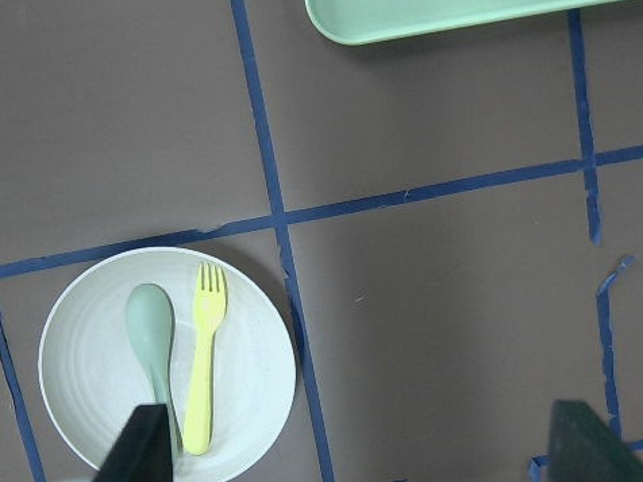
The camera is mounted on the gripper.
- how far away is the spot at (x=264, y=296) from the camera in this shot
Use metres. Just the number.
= 0.479
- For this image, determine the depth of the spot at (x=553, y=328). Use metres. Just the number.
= 0.505
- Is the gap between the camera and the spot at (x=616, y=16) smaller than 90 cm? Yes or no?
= Yes
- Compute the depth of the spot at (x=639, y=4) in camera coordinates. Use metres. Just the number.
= 0.470
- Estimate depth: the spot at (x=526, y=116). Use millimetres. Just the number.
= 481
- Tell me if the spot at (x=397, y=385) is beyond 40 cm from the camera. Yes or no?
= Yes
